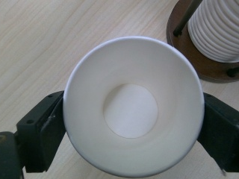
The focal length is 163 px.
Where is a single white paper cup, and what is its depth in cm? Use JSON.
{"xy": [132, 108], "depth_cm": 11.5}
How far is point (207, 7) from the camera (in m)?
0.124
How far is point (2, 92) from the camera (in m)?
0.172
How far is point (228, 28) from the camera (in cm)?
11.6
